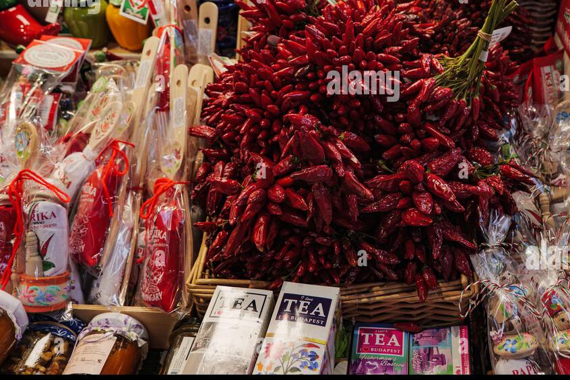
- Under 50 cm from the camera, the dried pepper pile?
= No.
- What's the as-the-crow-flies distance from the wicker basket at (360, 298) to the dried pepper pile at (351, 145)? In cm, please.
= 19
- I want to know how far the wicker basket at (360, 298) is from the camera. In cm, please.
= 100
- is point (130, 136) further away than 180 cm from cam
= No.
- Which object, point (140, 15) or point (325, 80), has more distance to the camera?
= point (140, 15)
